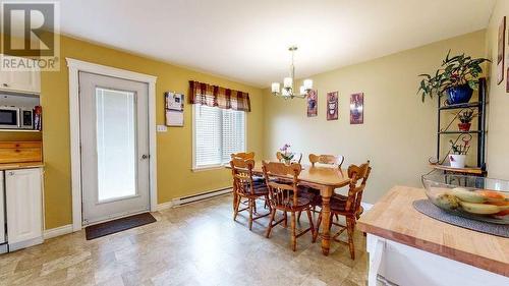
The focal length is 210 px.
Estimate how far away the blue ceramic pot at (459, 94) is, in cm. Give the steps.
Edge pixels: (446, 92), (473, 92)
Physical span ≈ 31.2 cm
Span in the image = 473 − 446 = 27 px
Depth = focal length × physical span ÷ span in the image = 210 × 31.2 ÷ 27 = 242.7 cm
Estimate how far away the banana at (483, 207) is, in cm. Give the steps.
Edge pixels: (460, 206), (501, 210)
Physical span ≈ 15.8 cm
Span in the image = √((501 − 460)² + (210 − 206)²) = 41 px
Depth = focal length × physical span ÷ span in the image = 210 × 15.8 ÷ 41 = 80.9 cm
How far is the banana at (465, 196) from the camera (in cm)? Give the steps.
Edge pixels: (448, 192), (486, 199)
Physical span ≈ 15.8 cm
Span in the image = √((486 − 448)² + (199 − 192)²) = 39 px
Depth = focal length × physical span ÷ span in the image = 210 × 15.8 ÷ 39 = 85.1 cm
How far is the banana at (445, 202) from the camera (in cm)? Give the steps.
Edge pixels: (435, 198), (458, 205)
Physical span ≈ 10.7 cm
Span in the image = √((458 − 435)² + (205 − 198)²) = 24 px
Depth = focal length × physical span ÷ span in the image = 210 × 10.7 ÷ 24 = 93.6 cm
